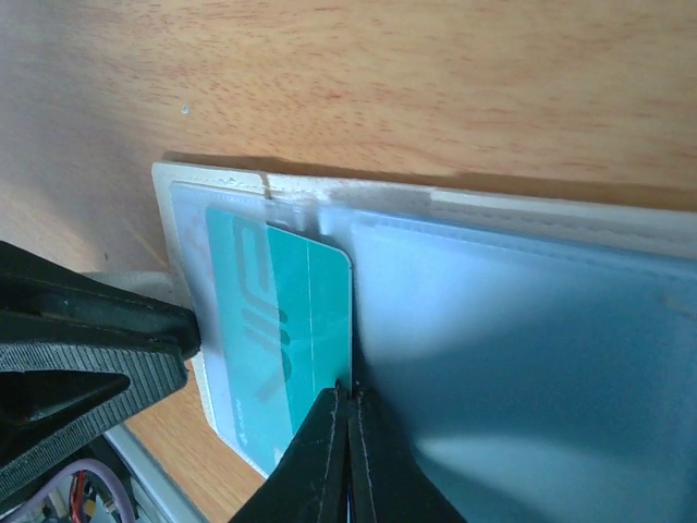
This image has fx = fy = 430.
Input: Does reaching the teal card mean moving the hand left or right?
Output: I'm going with left.
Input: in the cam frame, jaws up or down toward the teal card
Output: Head up to aim at the teal card.
